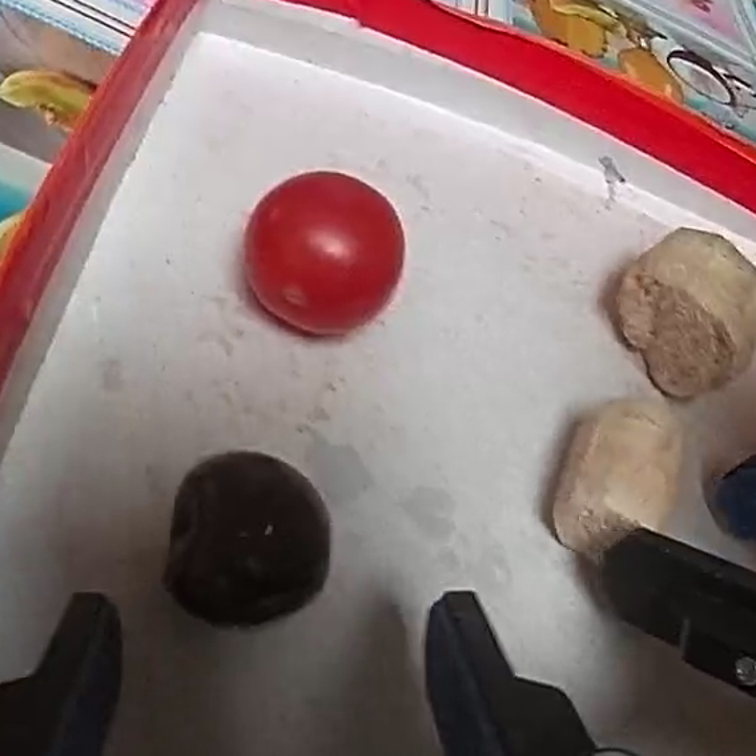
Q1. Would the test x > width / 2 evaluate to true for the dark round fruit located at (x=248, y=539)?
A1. No.

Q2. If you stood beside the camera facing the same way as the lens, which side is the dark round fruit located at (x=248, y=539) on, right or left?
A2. Left.

